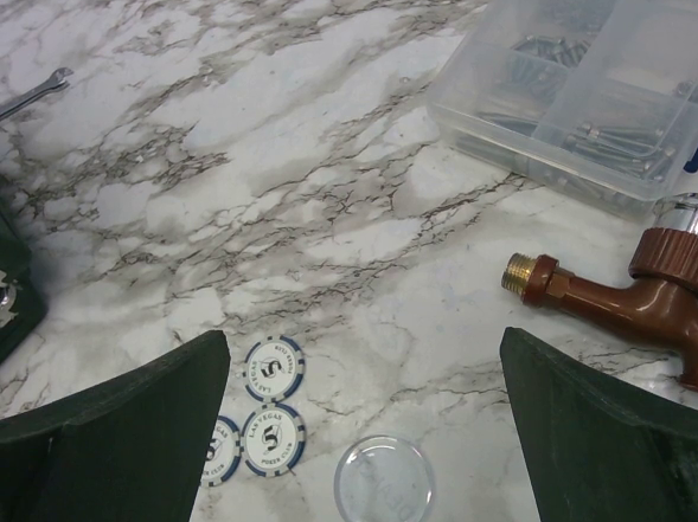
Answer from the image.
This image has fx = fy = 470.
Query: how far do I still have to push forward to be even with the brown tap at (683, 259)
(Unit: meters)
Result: 0.052 m
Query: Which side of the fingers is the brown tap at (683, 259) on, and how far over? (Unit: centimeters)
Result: 13.6 cm to the right
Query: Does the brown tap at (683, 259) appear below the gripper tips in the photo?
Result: no
